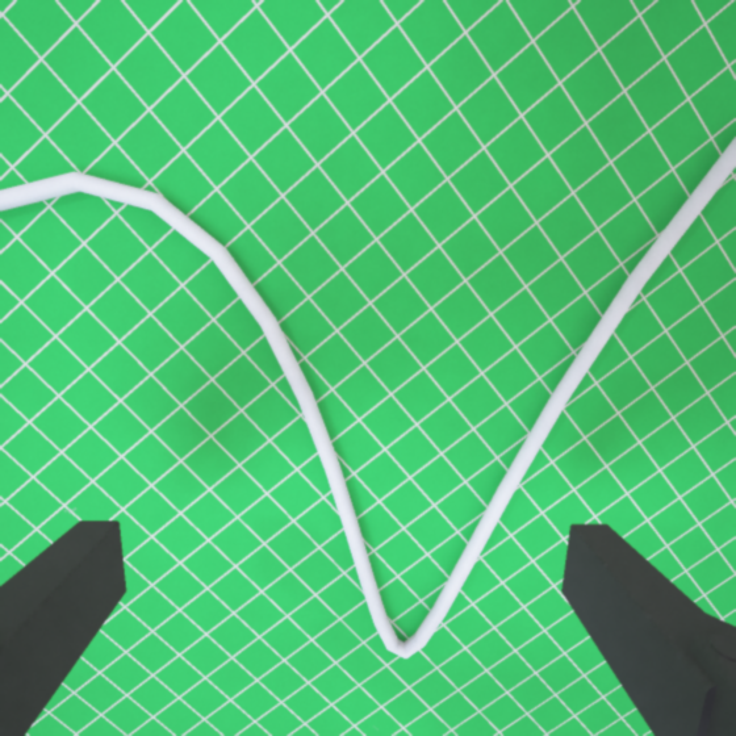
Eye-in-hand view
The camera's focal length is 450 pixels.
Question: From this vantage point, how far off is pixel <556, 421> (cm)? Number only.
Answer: 13.5

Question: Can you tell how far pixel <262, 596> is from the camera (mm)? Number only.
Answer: 145

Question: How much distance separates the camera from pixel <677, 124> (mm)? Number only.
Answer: 118

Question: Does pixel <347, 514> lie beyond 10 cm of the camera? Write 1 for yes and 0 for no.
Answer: 1

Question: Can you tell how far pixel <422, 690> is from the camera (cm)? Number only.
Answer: 15.5

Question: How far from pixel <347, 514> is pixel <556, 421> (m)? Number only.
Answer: 0.068

